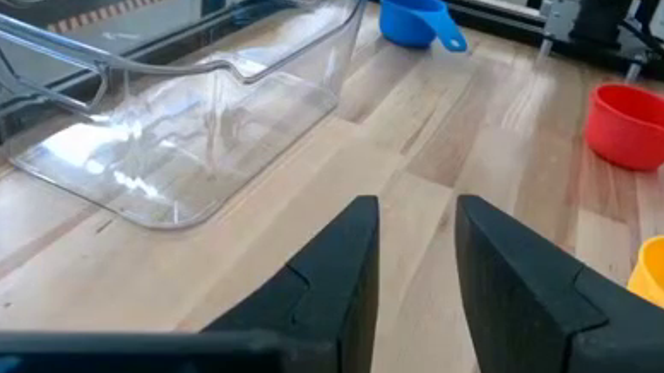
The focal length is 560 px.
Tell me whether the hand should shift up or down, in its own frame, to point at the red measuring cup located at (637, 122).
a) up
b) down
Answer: b) down
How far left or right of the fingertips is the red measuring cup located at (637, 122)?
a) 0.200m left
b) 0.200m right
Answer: b) 0.200m right
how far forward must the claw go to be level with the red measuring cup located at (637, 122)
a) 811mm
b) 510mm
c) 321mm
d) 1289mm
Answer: c) 321mm
